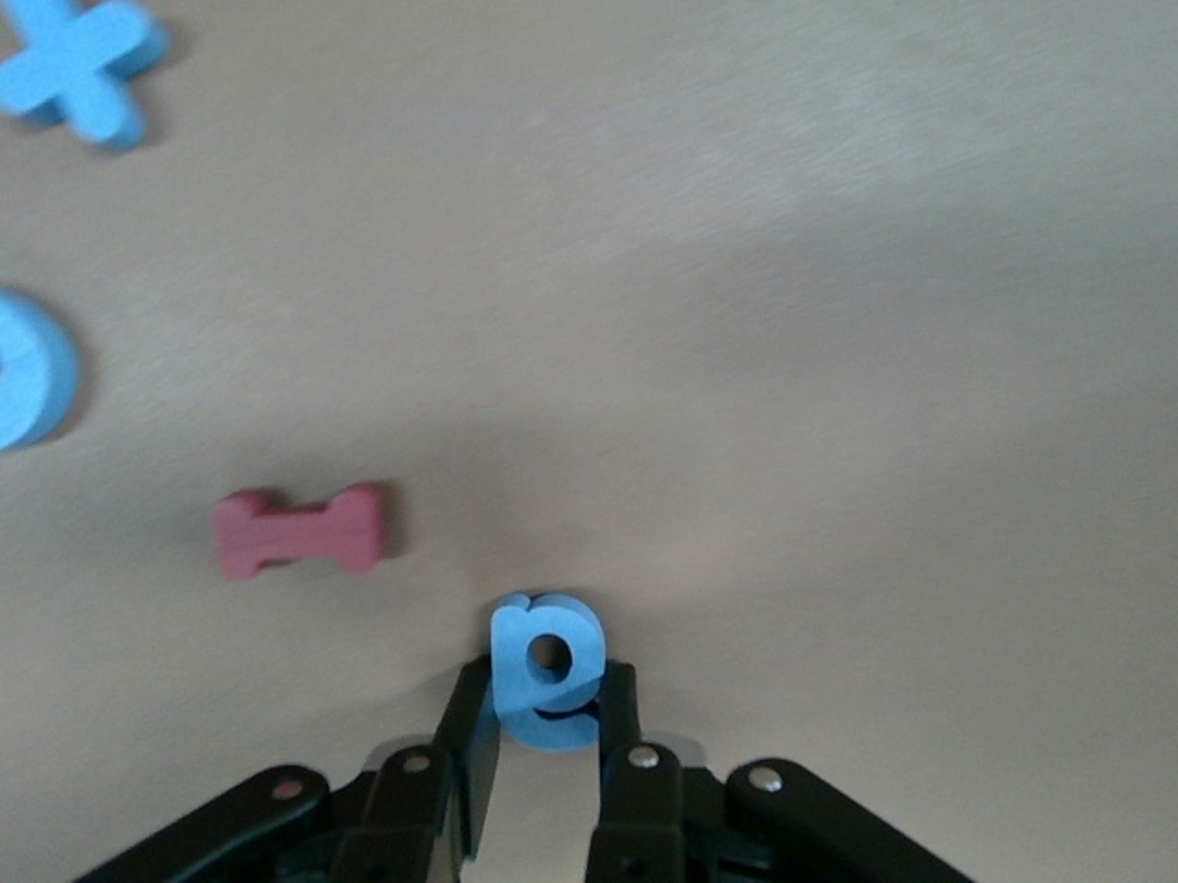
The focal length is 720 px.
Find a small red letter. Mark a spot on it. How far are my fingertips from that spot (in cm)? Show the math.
Where the fingertips would meet: pixel (546, 703), depth ≈ 16.4 cm
Small red letter: pixel (300, 530), depth ≈ 14.2 cm
Ahead = object depth − fingertip depth = 14.2 − 16.4 = -2.2 cm
Right of the fingertips ≈ -4.8 cm
Down from the fingertips ≈ -4.2 cm
Distance = √(ahead² + right² + down²) = √((-2.2)² + (-4.8)² + (-4.2)²) = 6.7 cm
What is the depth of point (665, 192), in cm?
14.5
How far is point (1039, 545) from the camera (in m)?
0.16
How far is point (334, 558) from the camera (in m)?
0.14
